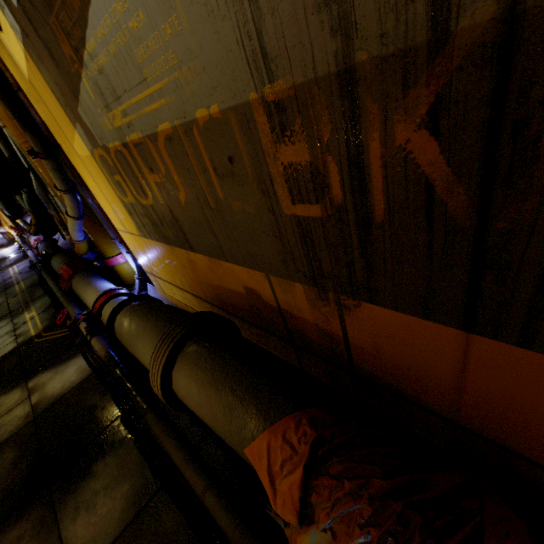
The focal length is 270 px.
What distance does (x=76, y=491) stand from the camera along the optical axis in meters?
3.46

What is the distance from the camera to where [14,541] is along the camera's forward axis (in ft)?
10.5

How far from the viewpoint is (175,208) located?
3131 millimetres

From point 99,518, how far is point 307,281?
368cm

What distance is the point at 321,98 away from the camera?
1310 millimetres

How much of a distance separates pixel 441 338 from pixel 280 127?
5.27 feet

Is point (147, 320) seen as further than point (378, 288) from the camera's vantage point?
Yes

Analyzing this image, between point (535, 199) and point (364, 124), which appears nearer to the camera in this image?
point (535, 199)

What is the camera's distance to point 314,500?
61.3 inches

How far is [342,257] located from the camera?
6.05 feet

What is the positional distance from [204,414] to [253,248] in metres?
1.44

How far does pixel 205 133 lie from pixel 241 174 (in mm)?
409

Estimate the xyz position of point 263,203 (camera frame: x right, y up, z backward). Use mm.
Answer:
(-61, 515, -2049)

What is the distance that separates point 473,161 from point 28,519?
18.5 feet

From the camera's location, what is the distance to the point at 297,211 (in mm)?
1862

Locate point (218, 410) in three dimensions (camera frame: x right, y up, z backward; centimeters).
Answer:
(-39, -103, -202)

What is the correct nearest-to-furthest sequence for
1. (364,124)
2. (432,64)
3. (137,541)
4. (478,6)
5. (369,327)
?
(478,6) < (432,64) < (364,124) < (369,327) < (137,541)

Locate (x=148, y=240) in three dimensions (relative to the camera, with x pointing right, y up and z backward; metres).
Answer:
(-2.08, 0.54, -4.57)

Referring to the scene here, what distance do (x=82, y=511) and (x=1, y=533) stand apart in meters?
1.08

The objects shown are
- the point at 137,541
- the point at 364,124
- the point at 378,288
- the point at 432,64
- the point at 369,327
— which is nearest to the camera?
the point at 432,64

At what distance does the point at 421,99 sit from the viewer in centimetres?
106

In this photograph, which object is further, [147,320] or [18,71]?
[18,71]

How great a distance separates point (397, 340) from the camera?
1971 millimetres
